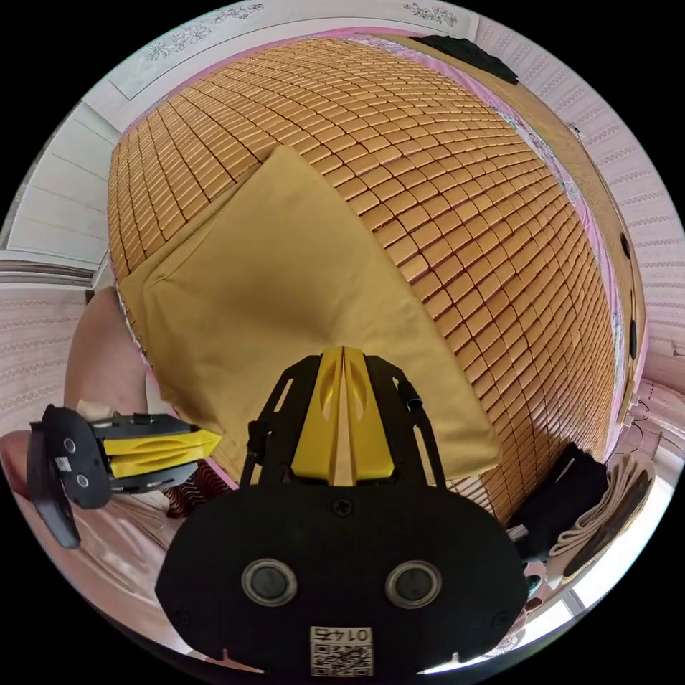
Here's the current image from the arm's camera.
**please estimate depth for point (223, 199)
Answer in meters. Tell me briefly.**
Seen from the camera, point (223, 199) lies at a depth of 0.196 m.

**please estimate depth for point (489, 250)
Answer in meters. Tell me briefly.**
Seen from the camera, point (489, 250) lies at a depth of 0.215 m.

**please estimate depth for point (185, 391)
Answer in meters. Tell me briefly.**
Seen from the camera, point (185, 391) lies at a depth of 0.217 m.

